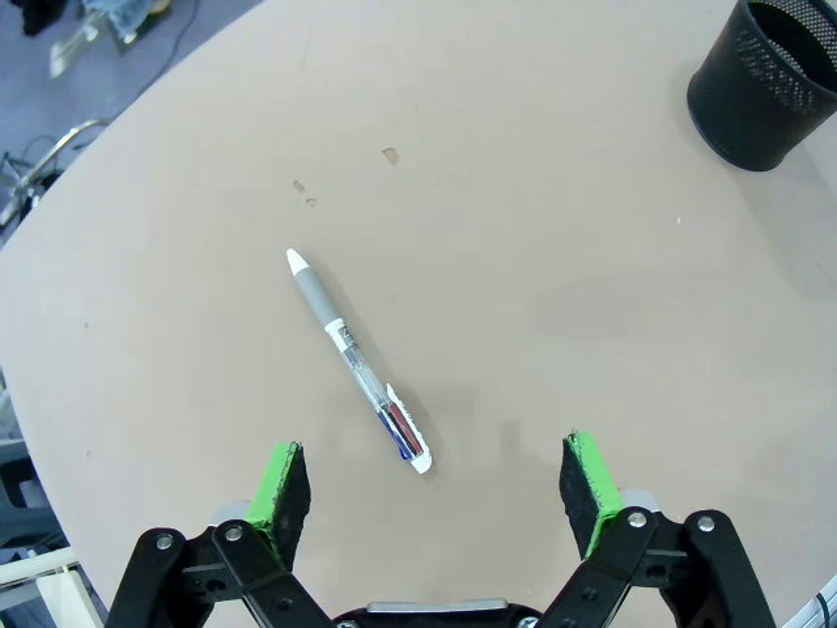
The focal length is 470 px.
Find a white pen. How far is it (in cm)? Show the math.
Pixel: (357, 364)
Edge pixels: (292, 249), (427, 471)
Span in pixels = √((427 - 292)² + (471 - 249)²) = 260 px
Actual span ≈ 14.0 cm
Depth = focal length × actual span / span in pixels = 470 × 14.0 / 260 = 25.3 cm
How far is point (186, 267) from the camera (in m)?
0.274
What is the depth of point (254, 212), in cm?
27.1
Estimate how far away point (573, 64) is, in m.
0.255
